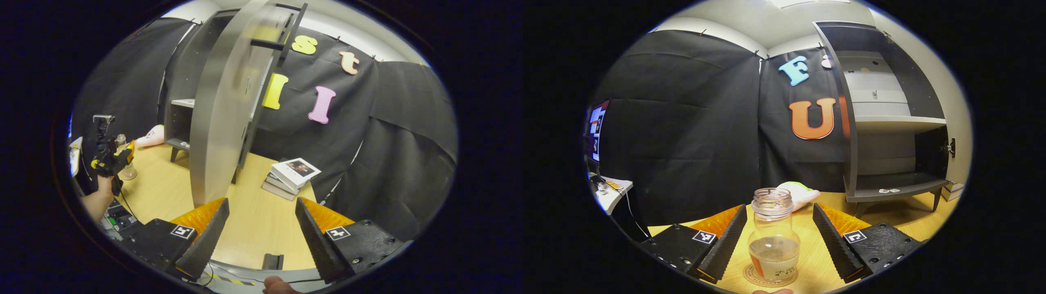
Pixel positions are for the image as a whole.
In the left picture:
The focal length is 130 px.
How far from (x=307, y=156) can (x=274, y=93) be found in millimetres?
575

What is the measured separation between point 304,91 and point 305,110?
0.15 meters

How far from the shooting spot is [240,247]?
0.32 m

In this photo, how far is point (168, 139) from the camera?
0.47 metres

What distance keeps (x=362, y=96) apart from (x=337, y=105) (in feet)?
0.88

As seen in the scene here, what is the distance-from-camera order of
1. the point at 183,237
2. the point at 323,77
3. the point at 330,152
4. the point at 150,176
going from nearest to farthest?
the point at 183,237, the point at 150,176, the point at 323,77, the point at 330,152

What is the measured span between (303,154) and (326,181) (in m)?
0.38

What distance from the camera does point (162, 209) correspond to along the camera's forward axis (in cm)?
31.9

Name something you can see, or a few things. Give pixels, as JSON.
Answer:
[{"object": "cabinet door", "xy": [224, 122]}, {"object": "bottle", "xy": [129, 174]}]

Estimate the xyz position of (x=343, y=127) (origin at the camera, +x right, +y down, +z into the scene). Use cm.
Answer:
(63.5, -26.7, 83.7)

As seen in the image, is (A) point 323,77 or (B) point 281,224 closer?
(B) point 281,224

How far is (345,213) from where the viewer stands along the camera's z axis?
0.88 metres

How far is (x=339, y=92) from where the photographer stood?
0.71m

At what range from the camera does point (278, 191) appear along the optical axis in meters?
0.62

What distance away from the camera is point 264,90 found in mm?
392

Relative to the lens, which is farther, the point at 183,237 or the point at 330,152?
the point at 330,152

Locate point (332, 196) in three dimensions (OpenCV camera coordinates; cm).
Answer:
(70.4, 39.1, 108.3)

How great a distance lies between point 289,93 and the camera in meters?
0.79
